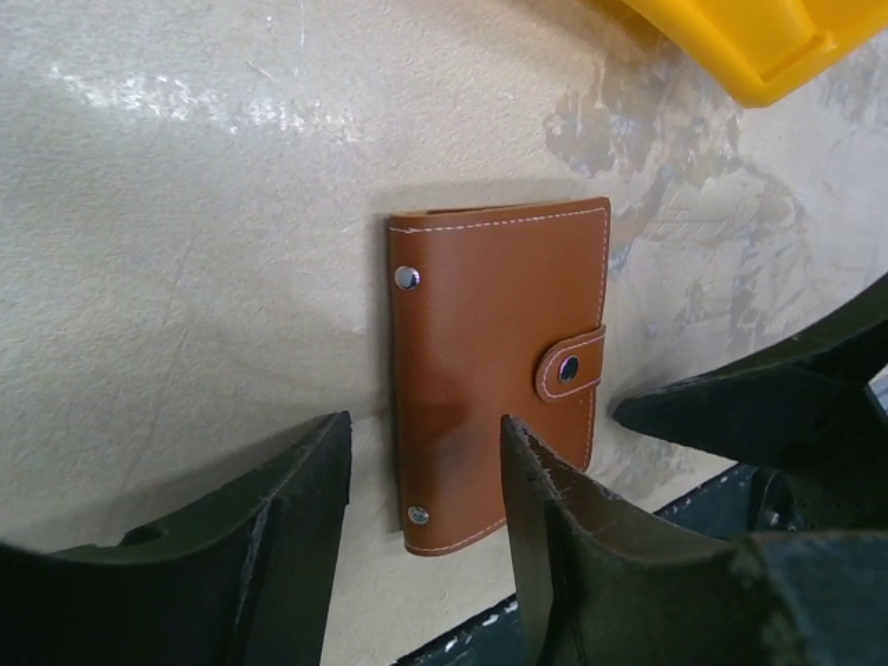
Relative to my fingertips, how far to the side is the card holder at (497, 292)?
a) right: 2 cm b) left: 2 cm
a) right: 2 cm
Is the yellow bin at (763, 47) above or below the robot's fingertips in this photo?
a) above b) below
a) above
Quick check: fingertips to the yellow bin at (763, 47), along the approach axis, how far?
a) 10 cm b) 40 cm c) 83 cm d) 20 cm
a) 10 cm
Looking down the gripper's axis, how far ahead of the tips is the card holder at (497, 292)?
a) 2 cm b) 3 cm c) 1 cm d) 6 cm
b) 3 cm
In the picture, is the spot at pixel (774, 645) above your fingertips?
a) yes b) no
b) no
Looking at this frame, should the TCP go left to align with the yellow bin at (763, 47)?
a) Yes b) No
b) No
